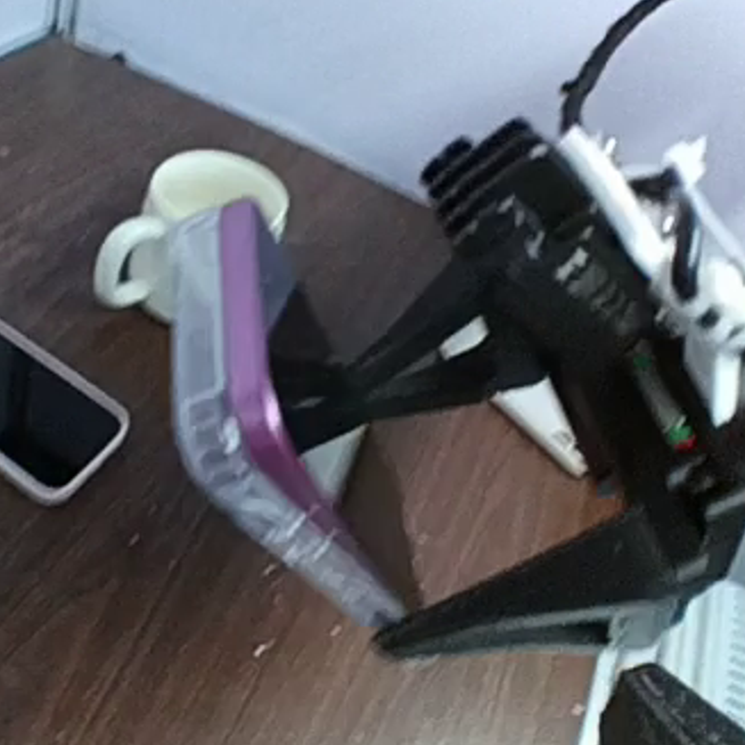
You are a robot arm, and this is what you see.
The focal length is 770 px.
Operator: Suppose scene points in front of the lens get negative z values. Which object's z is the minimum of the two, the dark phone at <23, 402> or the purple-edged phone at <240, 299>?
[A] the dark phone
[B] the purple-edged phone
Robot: A
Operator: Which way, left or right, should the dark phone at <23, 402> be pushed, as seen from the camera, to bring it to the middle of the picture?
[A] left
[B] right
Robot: B
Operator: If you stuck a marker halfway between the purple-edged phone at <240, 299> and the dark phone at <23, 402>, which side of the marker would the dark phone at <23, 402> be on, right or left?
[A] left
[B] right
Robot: A
